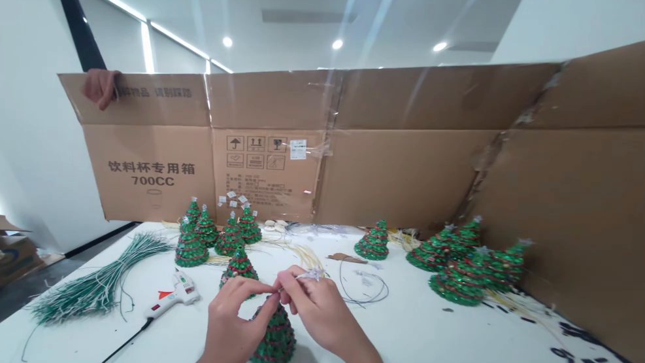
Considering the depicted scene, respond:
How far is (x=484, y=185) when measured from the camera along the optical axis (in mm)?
830

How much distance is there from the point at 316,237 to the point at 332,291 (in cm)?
54.2

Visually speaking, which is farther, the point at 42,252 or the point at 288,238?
the point at 42,252

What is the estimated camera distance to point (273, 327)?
0.957 feet

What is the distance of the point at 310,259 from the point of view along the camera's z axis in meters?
0.641

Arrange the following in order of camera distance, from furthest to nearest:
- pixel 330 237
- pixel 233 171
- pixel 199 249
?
pixel 330 237
pixel 233 171
pixel 199 249

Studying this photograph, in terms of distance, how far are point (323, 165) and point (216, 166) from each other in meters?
0.378

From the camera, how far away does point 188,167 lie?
0.654 meters

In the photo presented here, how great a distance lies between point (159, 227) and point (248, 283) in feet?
2.025

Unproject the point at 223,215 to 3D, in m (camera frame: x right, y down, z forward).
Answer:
(-0.388, 0.178, 0.737)

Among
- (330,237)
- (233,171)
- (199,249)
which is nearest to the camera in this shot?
(199,249)

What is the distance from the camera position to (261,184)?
2.345 ft

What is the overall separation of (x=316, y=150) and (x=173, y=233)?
0.643 metres

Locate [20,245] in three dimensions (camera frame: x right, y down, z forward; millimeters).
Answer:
(-1946, 546, 780)

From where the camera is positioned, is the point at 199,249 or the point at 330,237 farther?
the point at 330,237

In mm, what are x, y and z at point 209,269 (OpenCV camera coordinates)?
(-307, 328, 488)

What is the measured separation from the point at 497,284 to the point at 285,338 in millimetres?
629

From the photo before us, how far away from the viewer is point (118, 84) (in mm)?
501

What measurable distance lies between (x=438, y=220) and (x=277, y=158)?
65.5cm

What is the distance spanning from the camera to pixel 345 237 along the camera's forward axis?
83.7 centimetres

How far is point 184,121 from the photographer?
1.982 feet

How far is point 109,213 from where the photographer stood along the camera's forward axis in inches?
24.53

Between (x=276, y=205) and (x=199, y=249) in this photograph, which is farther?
(x=276, y=205)
